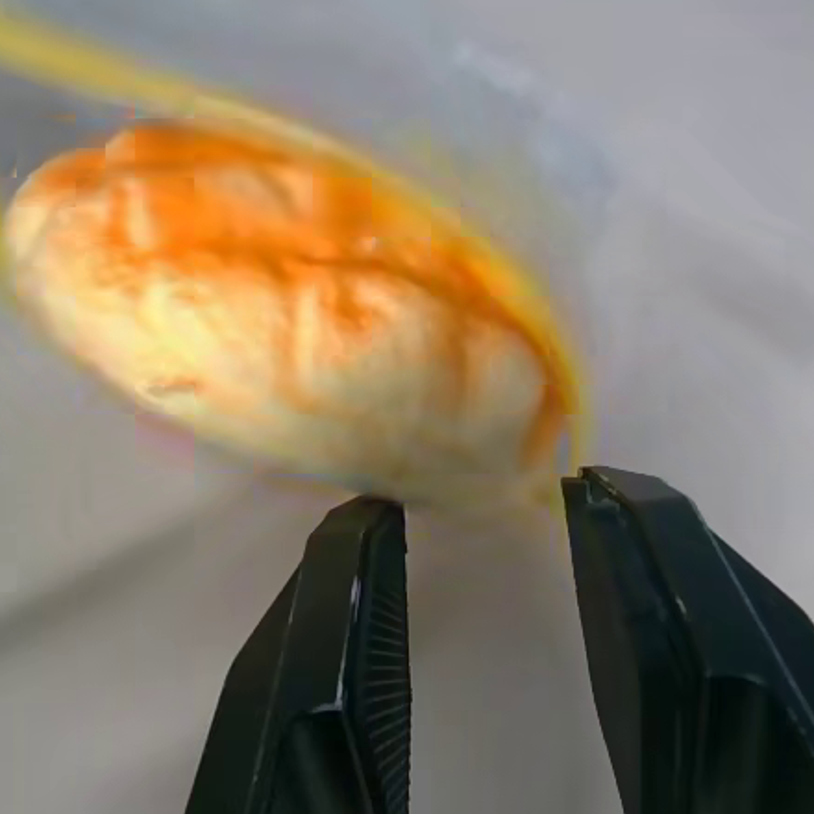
Please tell me how long the orange snack at (309, 319) is. In mm, please. -> 69mm.
